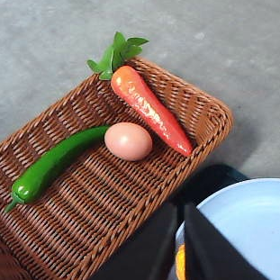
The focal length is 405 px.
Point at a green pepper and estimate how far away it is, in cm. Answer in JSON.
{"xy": [55, 164], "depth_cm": 46.6}
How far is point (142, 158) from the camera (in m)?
0.489
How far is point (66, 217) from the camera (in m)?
0.451
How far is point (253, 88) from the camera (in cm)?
55.7
